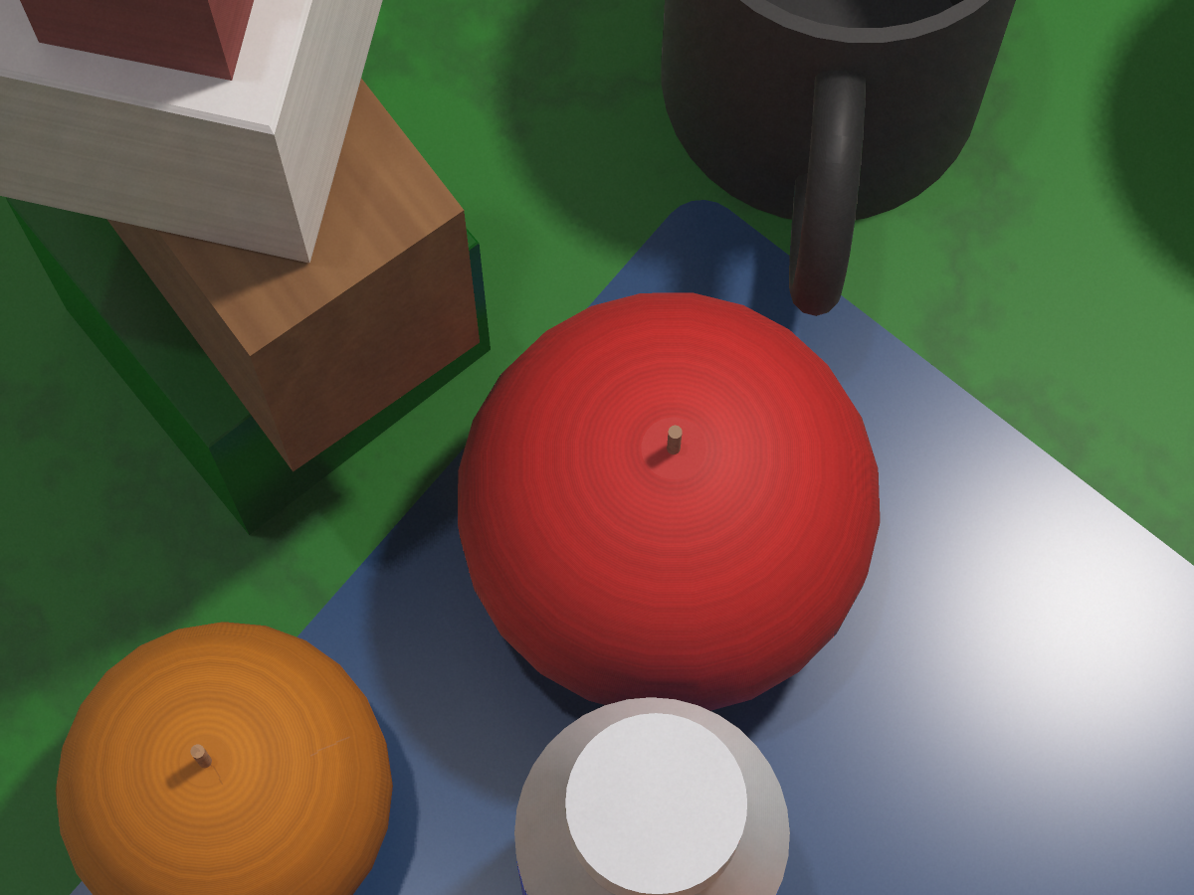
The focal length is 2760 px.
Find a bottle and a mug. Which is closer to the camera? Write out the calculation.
Bottle: pixel (652, 807), depth ≈ 45.4 cm
Mug: pixel (836, 82), depth ≈ 52.1 cm
Comparison: 45.4 < 52.1
Closer to the camera: bottle
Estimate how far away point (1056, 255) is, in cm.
59.6
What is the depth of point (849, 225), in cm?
52.2
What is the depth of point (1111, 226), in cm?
59.8
